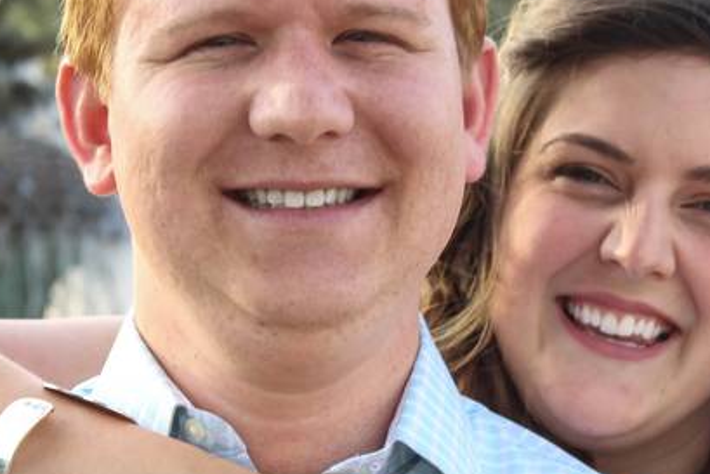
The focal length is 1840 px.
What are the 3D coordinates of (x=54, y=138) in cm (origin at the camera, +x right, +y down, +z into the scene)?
(-143, -47, 878)

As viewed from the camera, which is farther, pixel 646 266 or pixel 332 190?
pixel 646 266

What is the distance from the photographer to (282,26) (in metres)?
1.94

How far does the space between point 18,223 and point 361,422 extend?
20.7ft

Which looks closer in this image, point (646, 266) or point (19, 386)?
point (19, 386)

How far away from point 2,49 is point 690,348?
20.8 feet

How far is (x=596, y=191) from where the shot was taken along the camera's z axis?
116 inches

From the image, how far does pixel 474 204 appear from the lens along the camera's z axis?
10.7 feet

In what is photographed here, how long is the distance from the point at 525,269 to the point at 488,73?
798mm

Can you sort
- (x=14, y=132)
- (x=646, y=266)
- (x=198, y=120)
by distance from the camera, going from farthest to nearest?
(x=14, y=132) > (x=646, y=266) > (x=198, y=120)

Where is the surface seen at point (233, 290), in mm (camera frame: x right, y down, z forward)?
(-130, 58, 1967)

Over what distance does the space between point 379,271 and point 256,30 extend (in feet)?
0.95

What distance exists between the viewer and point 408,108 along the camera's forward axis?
1.98 m

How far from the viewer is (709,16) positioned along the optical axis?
296 cm

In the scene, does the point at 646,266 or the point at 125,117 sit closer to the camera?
the point at 125,117

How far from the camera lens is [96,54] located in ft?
6.95

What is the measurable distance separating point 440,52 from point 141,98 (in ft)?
1.09

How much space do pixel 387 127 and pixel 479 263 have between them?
51.1 inches

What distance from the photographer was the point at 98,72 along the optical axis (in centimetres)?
212

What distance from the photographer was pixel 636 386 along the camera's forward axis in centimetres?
291

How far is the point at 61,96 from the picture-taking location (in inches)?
87.5

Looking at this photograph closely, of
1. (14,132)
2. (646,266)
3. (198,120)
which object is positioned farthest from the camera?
(14,132)

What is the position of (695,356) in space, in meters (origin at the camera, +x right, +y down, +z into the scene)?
(0.54, 0.19, 2.93)
